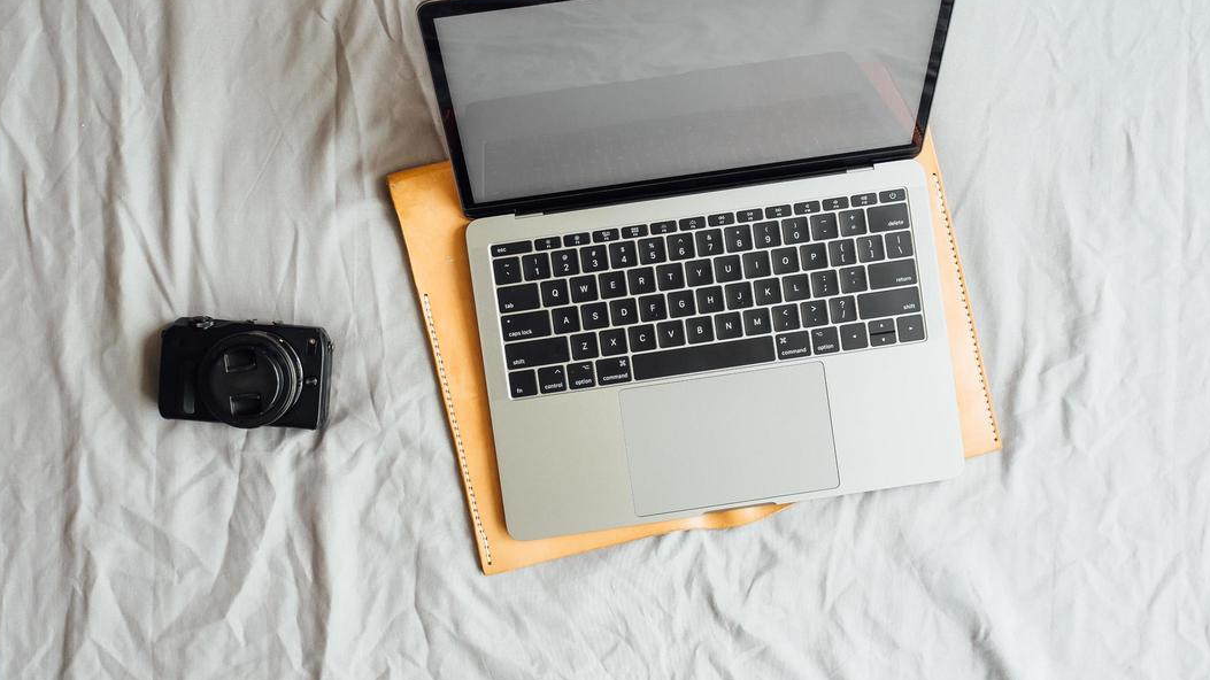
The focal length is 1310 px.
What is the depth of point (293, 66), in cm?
86.7
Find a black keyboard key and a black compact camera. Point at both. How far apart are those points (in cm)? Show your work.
Black keyboard key: at (702, 358), depth ≈ 83.9 cm
Black compact camera: at (246, 373), depth ≈ 84.4 cm
Difference in the image plane ≈ 29.5 cm
Depth difference = 84.4 - 83.9 = 0.5 cm
Distance = √(difference in the image plane² + depth difference²) = √(29.5² + 0.5²) = 29.5 cm
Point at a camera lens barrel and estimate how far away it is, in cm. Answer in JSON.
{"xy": [251, 378], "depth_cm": 84.4}
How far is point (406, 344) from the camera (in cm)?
86.6
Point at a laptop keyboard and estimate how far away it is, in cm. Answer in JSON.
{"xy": [707, 293], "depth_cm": 84.0}
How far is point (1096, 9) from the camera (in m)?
0.889
